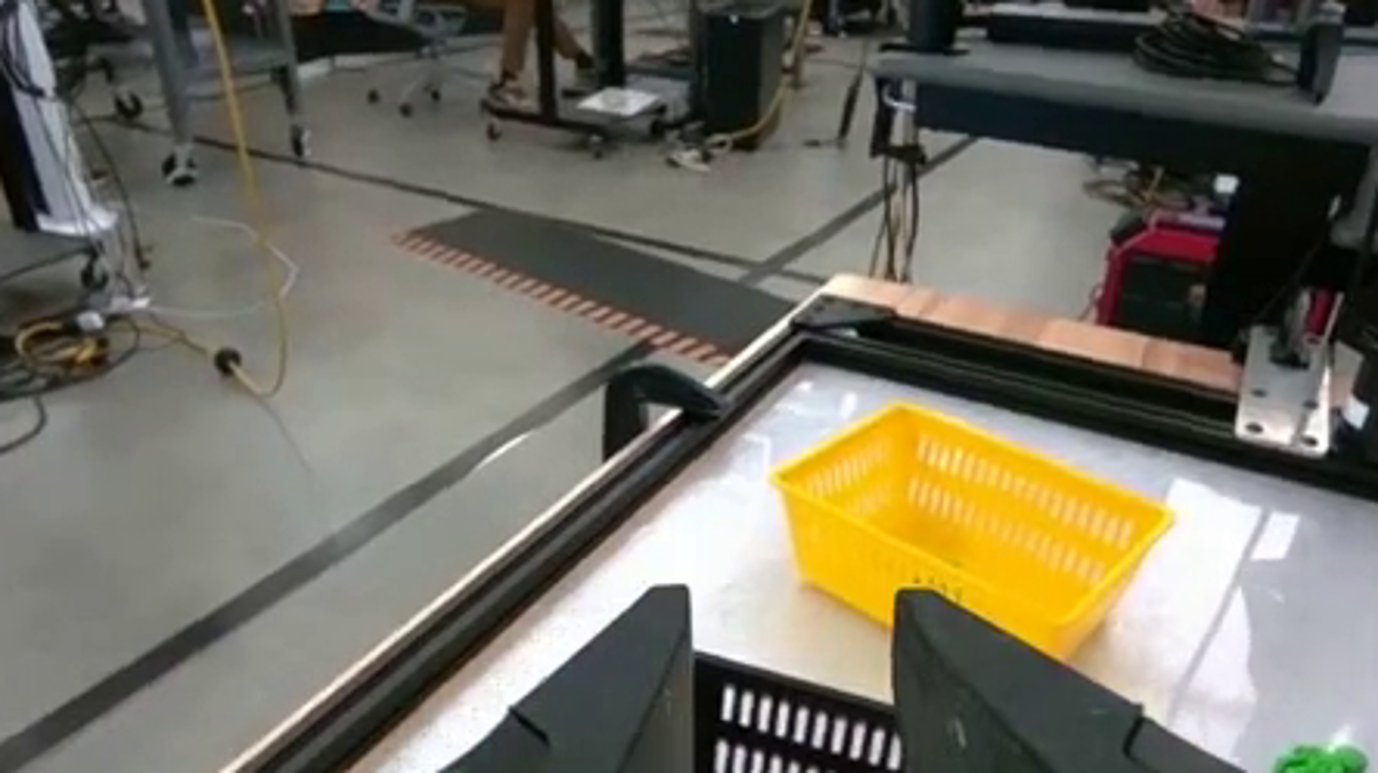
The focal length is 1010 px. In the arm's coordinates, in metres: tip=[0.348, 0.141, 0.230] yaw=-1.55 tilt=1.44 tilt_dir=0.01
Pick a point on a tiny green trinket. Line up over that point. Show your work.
Tiny green trinket: pixel (1320, 771)
Spot straight below the gripper: below the image
Gap right in the image ≈ 0.232 m
Gap up in the image ≈ 0.193 m
Image right, in the arm's axes = (cos(yaw), sin(yaw)) = (cos(-1.55), sin(-1.55)) = (0.021, -1.000)
Image up, in the arm's axes = (-sin(yaw), cos(yaw)) = (1.000, 0.021)
Move = gap right × image right + gap up × image up = 0.232 × (0.021, -1.000) + 0.193 × (1.000, 0.021) = (0.198, -0.228) m
Target = tip + move = (0.348, 0.141) + (0.198, -0.228) = (0.546, -0.087) m
Length of the move = √(0.198² + (-0.228)²) = 0.302 m
Lined up before moving (within 0.02 m)? 0.302 ≥ 0.02, so no
